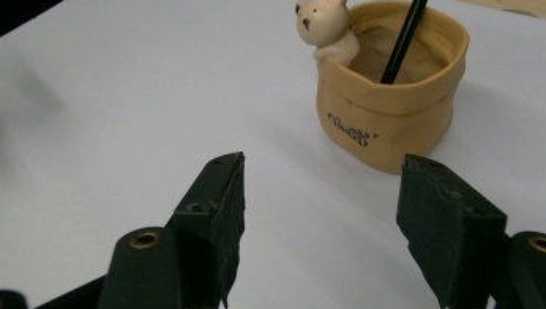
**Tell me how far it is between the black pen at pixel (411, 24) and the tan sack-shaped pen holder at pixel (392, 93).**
Just about 5.2cm.

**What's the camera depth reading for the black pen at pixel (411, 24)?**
About 18.3cm.

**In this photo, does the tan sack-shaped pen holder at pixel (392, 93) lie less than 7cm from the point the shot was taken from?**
No

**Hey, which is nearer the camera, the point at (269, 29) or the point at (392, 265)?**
It looks like the point at (392, 265) is nearer.

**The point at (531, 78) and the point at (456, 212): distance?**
22.5cm or so.

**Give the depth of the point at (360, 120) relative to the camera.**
Somewhere near 18.9cm.

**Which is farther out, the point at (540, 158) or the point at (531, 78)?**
The point at (531, 78) is more distant.

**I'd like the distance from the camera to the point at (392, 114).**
Maybe 17.0cm.

